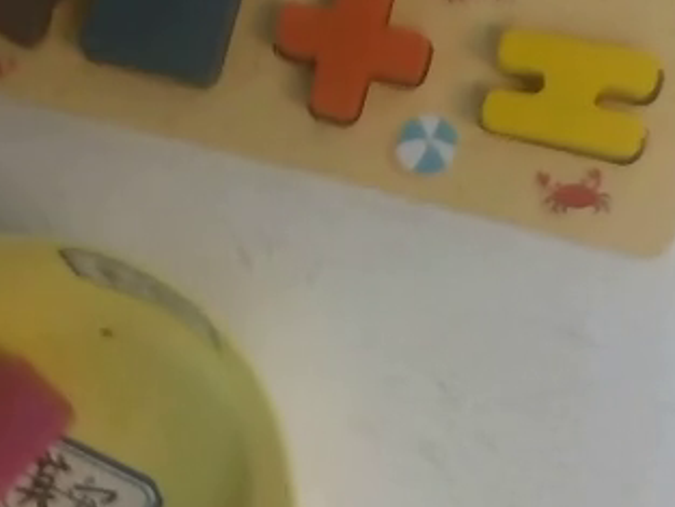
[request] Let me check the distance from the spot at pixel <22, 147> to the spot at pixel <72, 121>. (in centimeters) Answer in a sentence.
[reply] The distance separating the spot at pixel <22, 147> and the spot at pixel <72, 121> is roughly 1.4 centimeters.
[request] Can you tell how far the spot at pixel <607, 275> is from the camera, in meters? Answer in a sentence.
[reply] The spot at pixel <607, 275> appears at a camera distance of 0.289 meters.
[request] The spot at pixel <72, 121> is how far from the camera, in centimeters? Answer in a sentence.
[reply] The spot at pixel <72, 121> is at a depth of 31.1 centimeters.
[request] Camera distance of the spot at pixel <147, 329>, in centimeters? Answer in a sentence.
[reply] The distance between the lens and the spot at pixel <147, 329> is 29.2 centimeters.
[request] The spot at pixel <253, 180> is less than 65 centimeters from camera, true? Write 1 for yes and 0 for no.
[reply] 1
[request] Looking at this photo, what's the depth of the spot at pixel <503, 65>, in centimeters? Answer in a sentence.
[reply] The estimated depth of the spot at pixel <503, 65> from the camera is 28.8 centimeters.
